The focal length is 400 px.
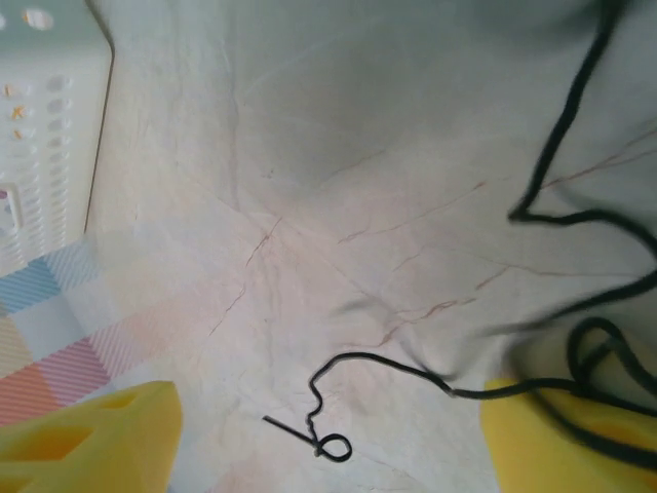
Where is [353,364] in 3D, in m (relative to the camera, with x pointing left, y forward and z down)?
(-0.010, 0.133, 0.038)

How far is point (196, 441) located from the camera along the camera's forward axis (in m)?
0.356

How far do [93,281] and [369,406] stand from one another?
0.363m

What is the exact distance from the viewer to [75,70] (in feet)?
0.519

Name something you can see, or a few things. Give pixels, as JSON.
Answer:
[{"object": "black cable", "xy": [563, 118]}]

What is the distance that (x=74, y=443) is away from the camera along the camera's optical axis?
0.072 m

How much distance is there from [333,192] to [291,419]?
4.97 inches

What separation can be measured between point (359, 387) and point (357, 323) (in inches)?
1.10

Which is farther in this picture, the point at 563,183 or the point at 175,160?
the point at 175,160

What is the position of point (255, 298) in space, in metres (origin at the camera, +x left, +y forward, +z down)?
(0.028, 0.165, 0.021)

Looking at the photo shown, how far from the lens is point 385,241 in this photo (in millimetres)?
102

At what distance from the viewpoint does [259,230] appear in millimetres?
142

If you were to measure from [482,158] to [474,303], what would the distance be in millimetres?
33

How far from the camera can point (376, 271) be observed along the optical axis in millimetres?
108

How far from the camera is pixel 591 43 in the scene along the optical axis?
0.189 feet

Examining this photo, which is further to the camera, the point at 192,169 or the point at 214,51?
the point at 192,169

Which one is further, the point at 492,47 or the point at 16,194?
the point at 16,194

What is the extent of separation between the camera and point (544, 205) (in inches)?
2.80
